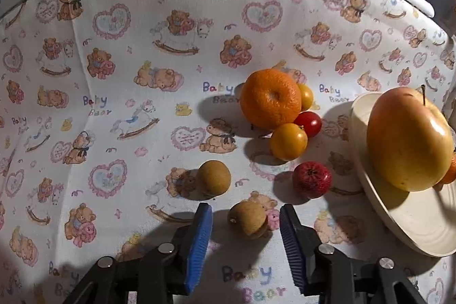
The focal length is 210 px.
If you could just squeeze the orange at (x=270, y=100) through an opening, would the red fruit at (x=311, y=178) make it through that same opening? yes
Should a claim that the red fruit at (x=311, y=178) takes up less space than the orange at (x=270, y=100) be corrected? no
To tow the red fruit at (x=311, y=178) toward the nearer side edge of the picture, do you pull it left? no
